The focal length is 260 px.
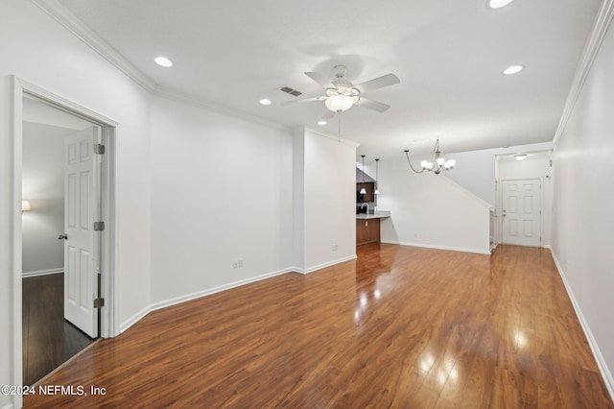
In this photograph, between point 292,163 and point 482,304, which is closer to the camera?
point 482,304

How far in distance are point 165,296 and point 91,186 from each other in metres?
1.58

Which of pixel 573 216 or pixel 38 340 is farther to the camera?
pixel 573 216

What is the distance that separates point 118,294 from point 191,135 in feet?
6.93

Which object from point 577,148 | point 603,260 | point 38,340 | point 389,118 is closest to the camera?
point 603,260

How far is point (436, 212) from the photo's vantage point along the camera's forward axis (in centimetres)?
748

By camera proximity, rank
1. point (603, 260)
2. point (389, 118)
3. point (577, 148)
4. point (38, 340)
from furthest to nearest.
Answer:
1. point (389, 118)
2. point (577, 148)
3. point (38, 340)
4. point (603, 260)

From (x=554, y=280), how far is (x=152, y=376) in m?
5.96

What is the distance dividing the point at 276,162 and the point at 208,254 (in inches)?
79.0

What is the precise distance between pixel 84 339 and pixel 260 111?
11.4ft

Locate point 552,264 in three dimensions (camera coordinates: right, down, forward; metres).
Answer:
(5.30, 1.30, 5.56)

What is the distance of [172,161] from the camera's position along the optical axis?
11.0ft

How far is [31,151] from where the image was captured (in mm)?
4625

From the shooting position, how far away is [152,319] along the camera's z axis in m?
2.96

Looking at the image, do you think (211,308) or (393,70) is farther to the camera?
(211,308)

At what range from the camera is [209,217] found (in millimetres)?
3750

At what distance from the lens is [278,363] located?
2.16 m

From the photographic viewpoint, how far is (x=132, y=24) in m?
2.06

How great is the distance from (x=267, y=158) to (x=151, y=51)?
2.37 m

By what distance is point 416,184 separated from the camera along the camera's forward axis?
7.89 m

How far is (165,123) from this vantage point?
10.9ft

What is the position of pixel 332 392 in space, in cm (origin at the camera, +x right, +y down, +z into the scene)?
(18, 133, 183)

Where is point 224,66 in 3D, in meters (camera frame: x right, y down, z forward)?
(-0.87, -1.45, 2.71)
